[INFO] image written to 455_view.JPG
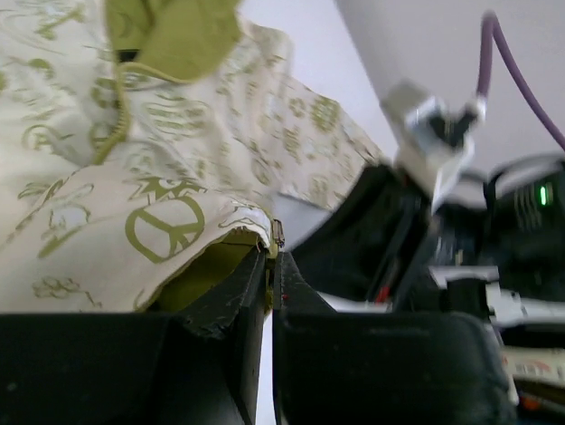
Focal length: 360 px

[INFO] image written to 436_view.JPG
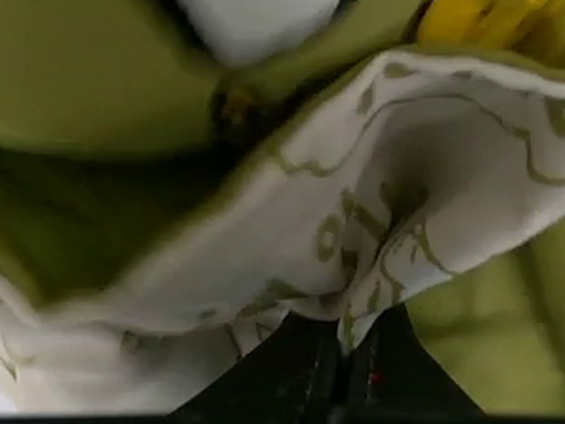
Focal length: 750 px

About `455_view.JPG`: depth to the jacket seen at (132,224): 14 centimeters
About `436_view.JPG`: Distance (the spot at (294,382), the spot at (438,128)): 4 centimeters
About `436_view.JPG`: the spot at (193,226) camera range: 10 centimeters
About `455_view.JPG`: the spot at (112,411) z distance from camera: 3 centimeters
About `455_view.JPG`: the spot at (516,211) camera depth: 24 centimeters
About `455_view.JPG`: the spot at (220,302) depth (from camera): 9 centimeters
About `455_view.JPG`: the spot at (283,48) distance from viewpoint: 46 centimeters
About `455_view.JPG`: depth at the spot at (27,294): 14 centimeters
